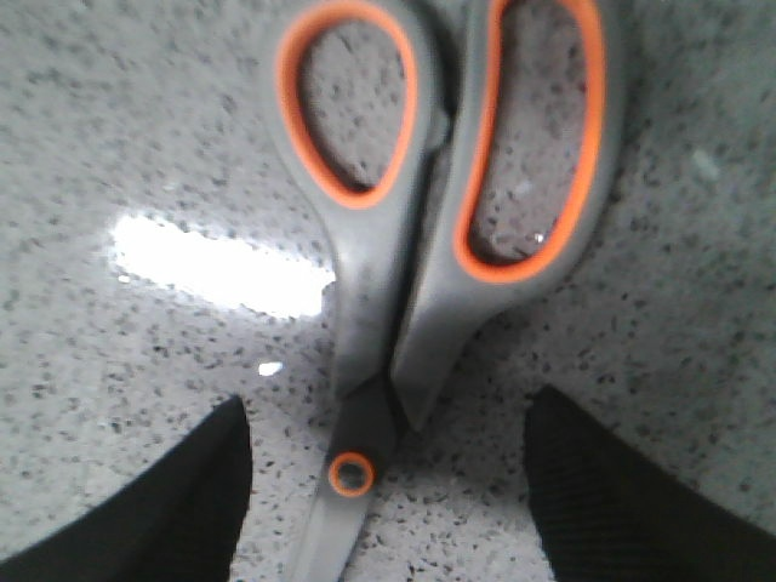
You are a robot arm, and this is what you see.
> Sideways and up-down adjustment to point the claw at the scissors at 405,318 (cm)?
Right by 0.3 cm, then up by 1.6 cm
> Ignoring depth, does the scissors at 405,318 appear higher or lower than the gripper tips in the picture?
Higher
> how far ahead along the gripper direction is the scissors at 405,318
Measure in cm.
2.3 cm
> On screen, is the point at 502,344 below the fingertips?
No
